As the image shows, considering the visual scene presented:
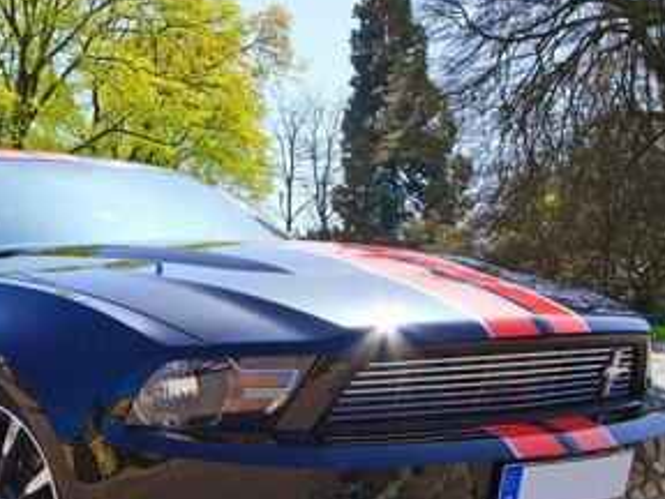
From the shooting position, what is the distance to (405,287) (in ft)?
10.7

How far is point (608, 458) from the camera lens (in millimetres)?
3141

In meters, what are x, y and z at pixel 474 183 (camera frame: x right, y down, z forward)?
(3.10, -1.44, 27.90)

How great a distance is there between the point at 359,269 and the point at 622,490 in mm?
897

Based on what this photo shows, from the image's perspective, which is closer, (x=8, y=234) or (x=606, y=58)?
(x=8, y=234)

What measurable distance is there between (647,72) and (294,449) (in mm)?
24784

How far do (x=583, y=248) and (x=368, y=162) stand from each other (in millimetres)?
30059

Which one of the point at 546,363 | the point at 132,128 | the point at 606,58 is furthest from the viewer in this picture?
the point at 132,128

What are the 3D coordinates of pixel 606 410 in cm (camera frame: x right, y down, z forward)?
(71, 42, 335)

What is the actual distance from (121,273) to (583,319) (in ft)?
4.04

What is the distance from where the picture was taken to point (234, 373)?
2739mm

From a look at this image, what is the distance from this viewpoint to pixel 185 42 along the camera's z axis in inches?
1352

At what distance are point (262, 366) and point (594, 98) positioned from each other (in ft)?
78.4

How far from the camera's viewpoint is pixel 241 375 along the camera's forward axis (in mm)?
2741

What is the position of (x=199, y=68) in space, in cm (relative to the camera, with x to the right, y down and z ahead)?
(-373, -509, 3474)

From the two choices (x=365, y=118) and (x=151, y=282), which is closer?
(x=151, y=282)

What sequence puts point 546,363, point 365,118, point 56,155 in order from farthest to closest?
point 365,118
point 56,155
point 546,363

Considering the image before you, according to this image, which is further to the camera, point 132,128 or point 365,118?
point 365,118

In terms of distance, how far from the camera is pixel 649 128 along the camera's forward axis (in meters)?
25.7

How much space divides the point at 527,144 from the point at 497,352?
78.1 ft

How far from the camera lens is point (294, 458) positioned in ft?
8.79

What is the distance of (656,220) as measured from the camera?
2691 cm

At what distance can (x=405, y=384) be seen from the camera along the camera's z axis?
114 inches
